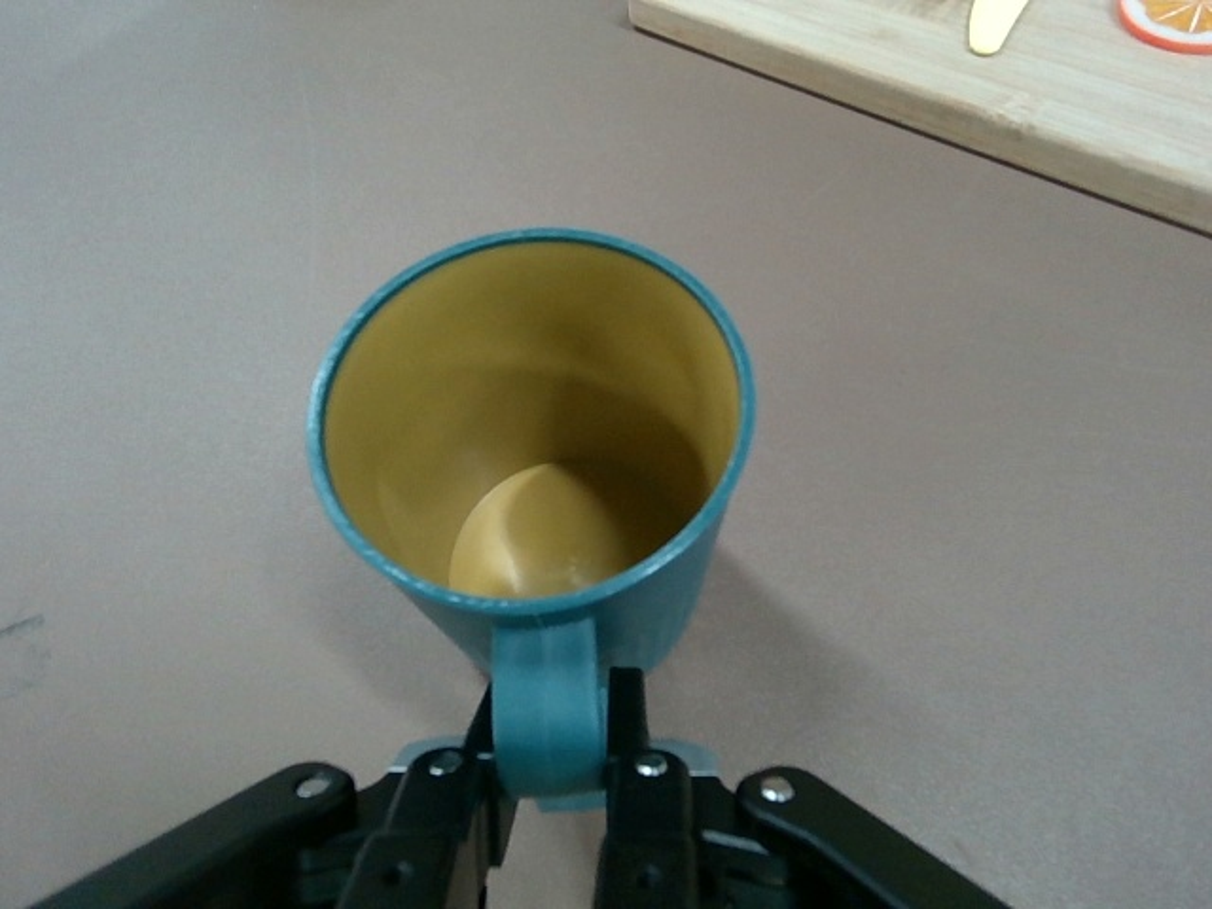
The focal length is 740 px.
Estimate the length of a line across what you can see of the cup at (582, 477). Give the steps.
Actual size ≈ 7.1 cm
Edges: (406, 592), (749, 369)
Size in pixels = √((749 − 406)² + (592 − 369)²) = 409 px
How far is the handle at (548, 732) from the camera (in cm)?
12.1
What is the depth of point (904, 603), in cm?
20.8
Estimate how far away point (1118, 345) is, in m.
0.243
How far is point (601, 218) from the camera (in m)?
0.297
